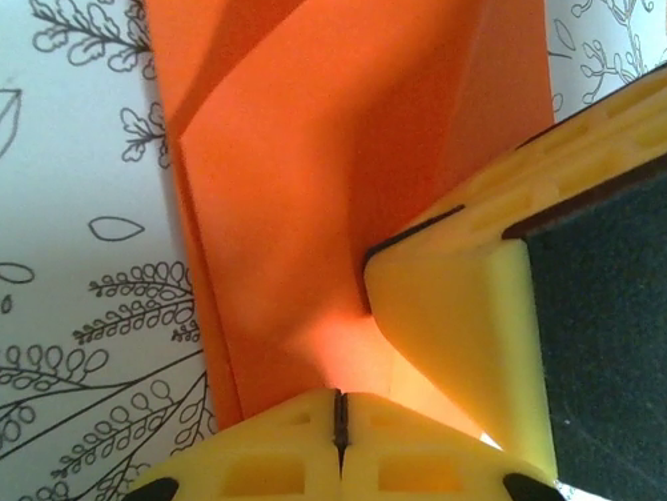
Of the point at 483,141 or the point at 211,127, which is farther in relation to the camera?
the point at 483,141

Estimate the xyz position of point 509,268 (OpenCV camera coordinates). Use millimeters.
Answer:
(21, 2, 61)

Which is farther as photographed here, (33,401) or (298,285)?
(298,285)

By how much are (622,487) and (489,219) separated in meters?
0.038

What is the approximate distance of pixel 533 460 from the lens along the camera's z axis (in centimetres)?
7.1

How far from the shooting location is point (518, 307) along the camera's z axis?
2.45 inches

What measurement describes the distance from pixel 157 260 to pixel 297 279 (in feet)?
0.078

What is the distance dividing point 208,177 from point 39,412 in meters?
0.038

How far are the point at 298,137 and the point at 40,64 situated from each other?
38 mm

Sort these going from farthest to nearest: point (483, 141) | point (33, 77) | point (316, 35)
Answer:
point (483, 141), point (316, 35), point (33, 77)

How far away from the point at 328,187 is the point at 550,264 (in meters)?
0.042

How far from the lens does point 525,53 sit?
0.119 meters

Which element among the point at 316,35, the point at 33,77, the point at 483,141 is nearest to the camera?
the point at 33,77

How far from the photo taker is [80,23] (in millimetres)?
64

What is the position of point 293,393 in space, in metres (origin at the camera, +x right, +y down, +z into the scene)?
(-0.007, 0.025, 0.091)

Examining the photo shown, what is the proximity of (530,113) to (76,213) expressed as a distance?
10.1cm

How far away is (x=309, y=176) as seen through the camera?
8.7 cm

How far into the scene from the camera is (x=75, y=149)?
6.6 cm

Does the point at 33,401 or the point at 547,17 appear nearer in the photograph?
the point at 33,401

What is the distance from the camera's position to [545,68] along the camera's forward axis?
124mm

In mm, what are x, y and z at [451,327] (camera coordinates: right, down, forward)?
(17, 11, 75)

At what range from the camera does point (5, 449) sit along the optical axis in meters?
0.066

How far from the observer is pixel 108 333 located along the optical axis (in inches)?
2.81
